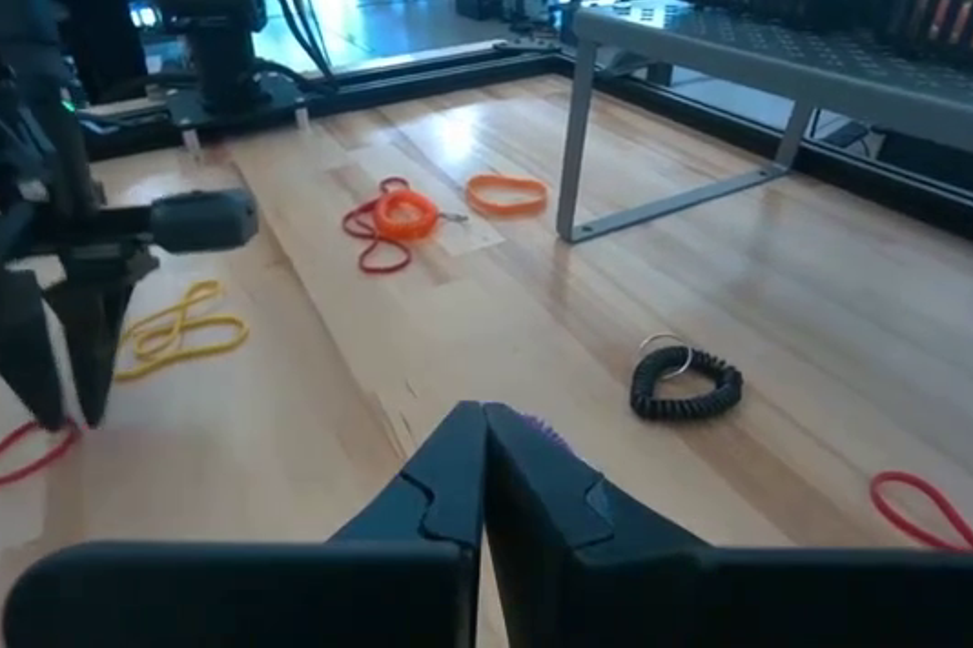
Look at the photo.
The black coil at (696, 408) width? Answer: Looks like 4.8 cm.
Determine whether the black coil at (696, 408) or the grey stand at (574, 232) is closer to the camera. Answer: The black coil, it seems.
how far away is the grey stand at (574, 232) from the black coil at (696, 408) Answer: It comes to 16.7 cm.
